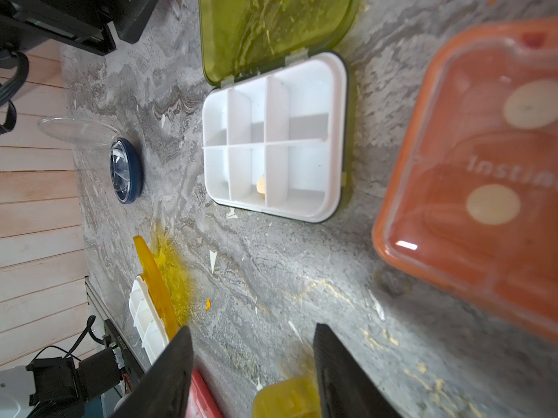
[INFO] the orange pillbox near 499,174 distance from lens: 72 millimetres
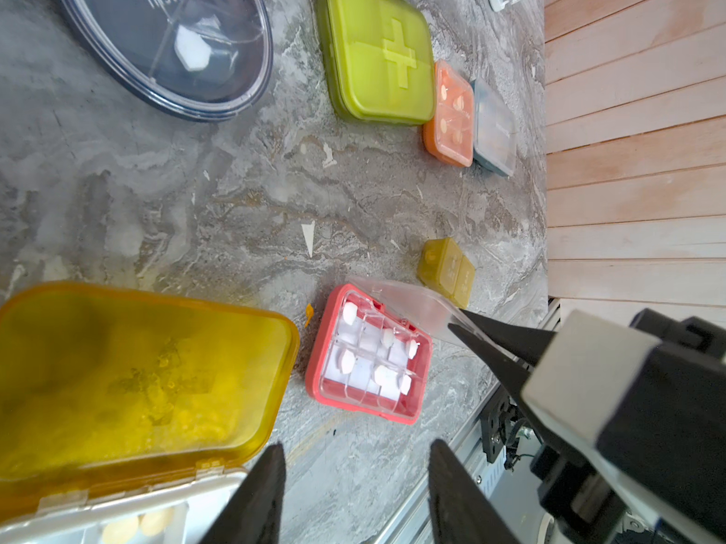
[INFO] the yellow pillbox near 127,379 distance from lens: 118 millimetres
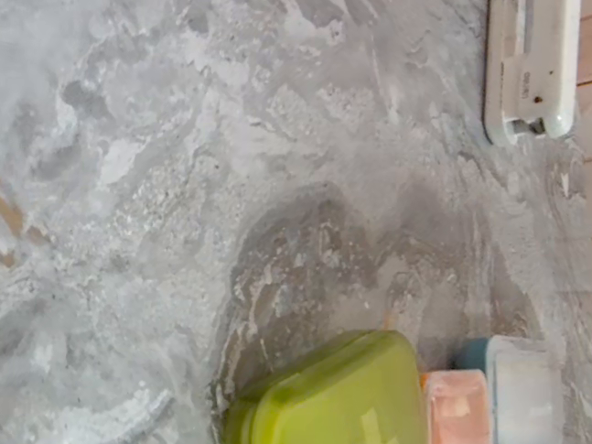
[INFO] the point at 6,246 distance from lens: 127 millimetres
